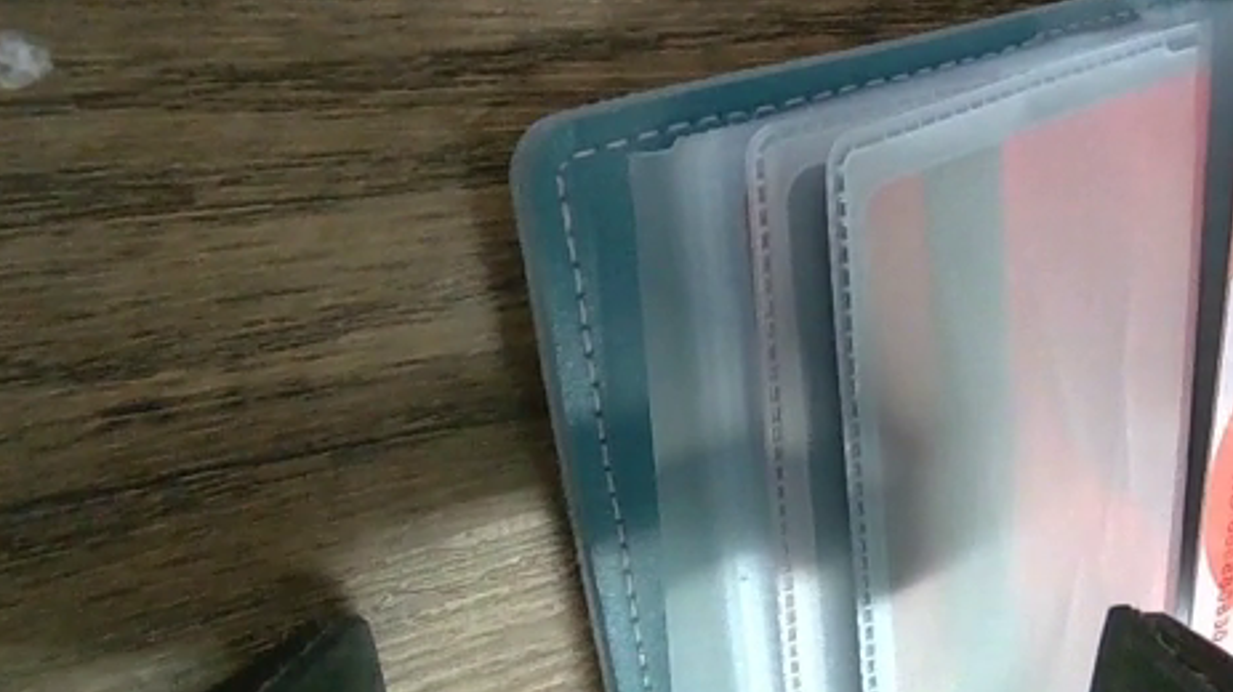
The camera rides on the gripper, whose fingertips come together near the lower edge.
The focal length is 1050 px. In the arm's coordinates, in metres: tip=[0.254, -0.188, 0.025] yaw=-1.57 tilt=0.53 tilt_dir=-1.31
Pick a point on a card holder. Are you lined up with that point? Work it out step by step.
Card holder: pixel (589, 243)
Where the gripper would land: (697, 632)
Error right in the image: about -0.008 m
Error up in the image: about 0.040 m
Image right, in the arm's axes = (cos(yaw), sin(yaw)) = (cos(-1.57), sin(-1.57)) = (0.001, -1.000)
Image up, in the arm's axes = (-sin(yaw), cos(yaw)) = (1.000, 0.001)
Move = error right * image right + error up * image up = -0.008 * (0.001, -1.000) + 0.040 * (1.000, 0.001) = (0.040, 0.008) m
New position = tip + move = (0.254, -0.188) + (0.040, 0.008) = (0.294, -0.180) m
Distance to move = sqrt(0.040^2 + 0.008^2) = 0.041 m
Lined up (within 0.02 m)? 0.041 >= 0.02, so no
